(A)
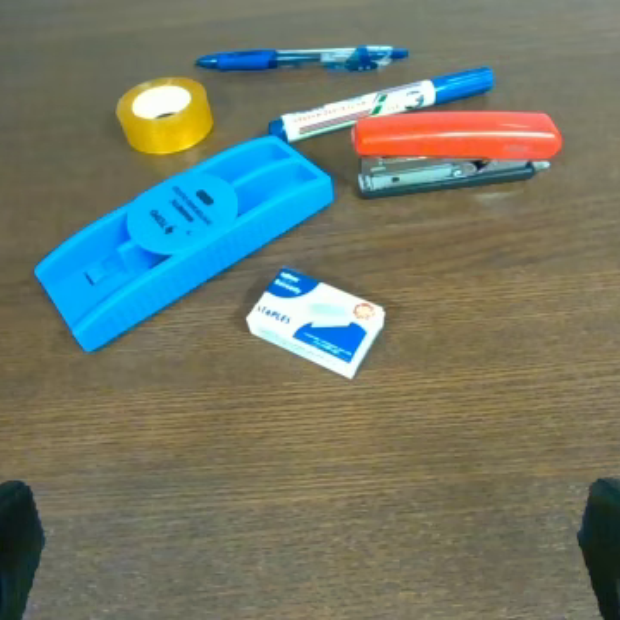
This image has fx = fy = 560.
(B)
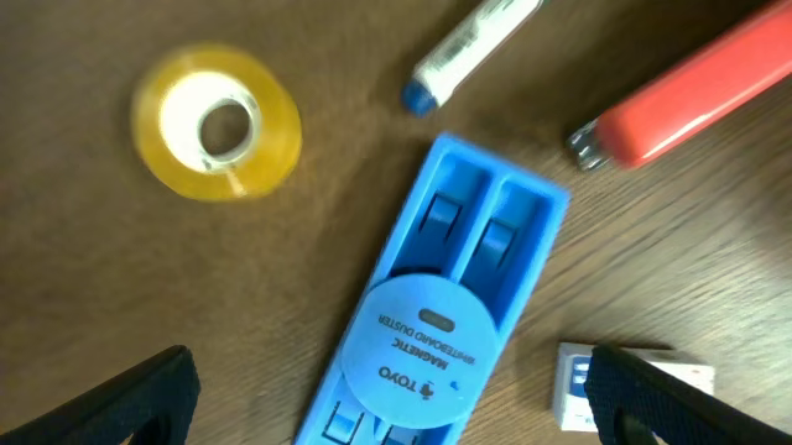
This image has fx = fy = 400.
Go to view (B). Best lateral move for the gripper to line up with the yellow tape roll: left.
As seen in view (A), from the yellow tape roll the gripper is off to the right.
